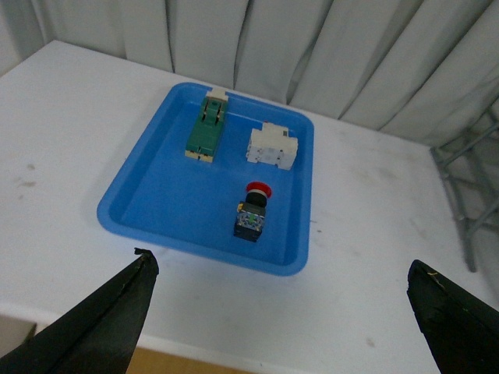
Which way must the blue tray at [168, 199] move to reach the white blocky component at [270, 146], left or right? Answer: Right
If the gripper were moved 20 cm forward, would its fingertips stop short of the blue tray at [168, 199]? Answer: Yep
